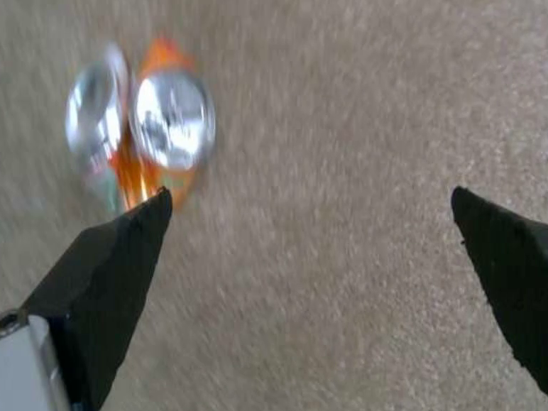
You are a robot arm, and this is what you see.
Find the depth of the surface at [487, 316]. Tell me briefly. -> The depth is 247 millimeters.
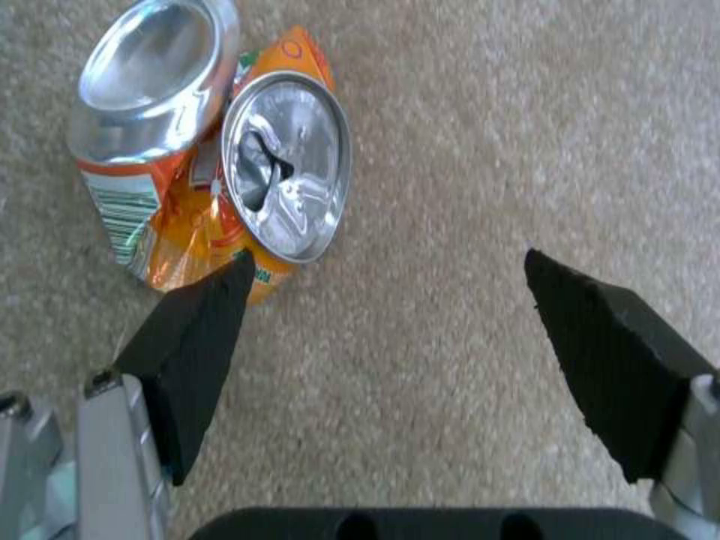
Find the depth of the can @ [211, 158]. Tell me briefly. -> The depth is 123 millimeters.
